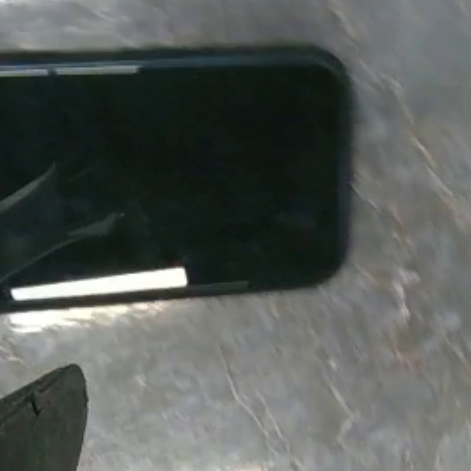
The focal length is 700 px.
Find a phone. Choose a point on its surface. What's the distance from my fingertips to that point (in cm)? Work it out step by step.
Where the fingertips would meet: at (284, 384), depth: about 14.9 cm
Phone: at (79, 180), depth: about 20.4 cm
Forward = object depth - fingertip depth = 20.4 - 14.9 = 5.5 cm
Right of the fingertips: about -6.1 cm
Down from the fingertips: about -5.3 cm
Distance = sqrt(forward^2 + right^2 + down^2) = sqrt(5.5^2 + (-6.1)^2 + (-5.3)^2) = 9.8 cm
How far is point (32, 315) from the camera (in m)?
0.227
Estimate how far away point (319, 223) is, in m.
0.225
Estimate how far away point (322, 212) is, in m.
0.224
